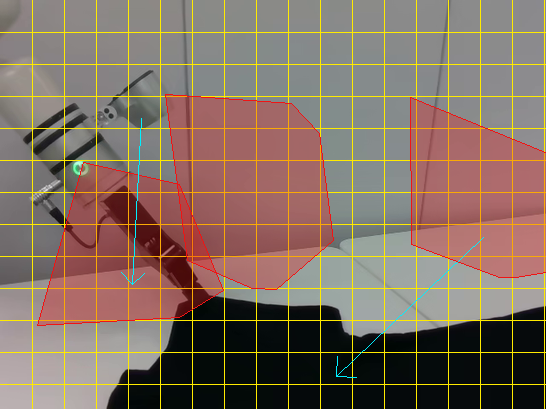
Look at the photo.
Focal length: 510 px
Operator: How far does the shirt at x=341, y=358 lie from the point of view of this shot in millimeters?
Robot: ~500 mm
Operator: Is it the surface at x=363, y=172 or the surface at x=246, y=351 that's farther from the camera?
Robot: the surface at x=363, y=172
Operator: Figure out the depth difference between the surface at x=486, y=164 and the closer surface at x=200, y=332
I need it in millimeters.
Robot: ~357 mm
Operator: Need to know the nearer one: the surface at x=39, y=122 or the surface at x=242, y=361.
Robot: the surface at x=39, y=122
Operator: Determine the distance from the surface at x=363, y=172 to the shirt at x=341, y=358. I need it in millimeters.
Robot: ~385 mm
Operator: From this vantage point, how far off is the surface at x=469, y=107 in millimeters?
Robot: ~832 mm
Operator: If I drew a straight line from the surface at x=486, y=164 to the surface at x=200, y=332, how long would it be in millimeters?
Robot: ~593 mm
